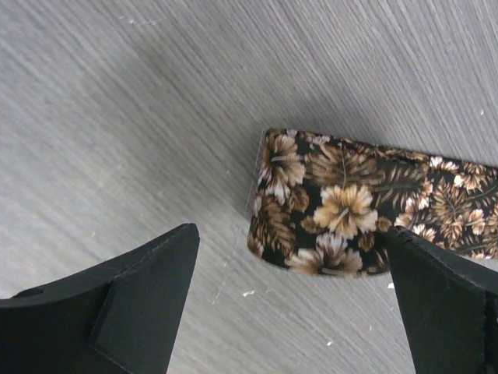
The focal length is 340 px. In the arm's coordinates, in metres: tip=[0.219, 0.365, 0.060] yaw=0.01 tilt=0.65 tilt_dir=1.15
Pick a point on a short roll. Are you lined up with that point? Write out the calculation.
Short roll: at (313, 202)
Where the gripper would land, going straight down: (287, 229)
Offset right in the picture: about 0.011 m
Offset up in the picture: about 0.012 m
Picture right, in the arm's axes = (cos(yaw), sin(yaw)) = (cos(0.01), sin(0.01)) = (1.000, 0.010)
Picture up, in the arm's axes = (-sin(yaw), cos(yaw)) = (-0.010, 1.000)
Move = offset right * picture right + offset up * picture up = 0.011 * (1.000, 0.010) + 0.012 * (-0.010, 1.000) = (0.011, 0.012) m
New position = tip + move = (0.219, 0.365) + (0.011, 0.012) = (0.230, 0.377) m
Distance to move = sqrt(0.011^2 + 0.012^2) = 0.016 m
Lined up (within 0.02 m)? 0.016 < 0.02, so yes
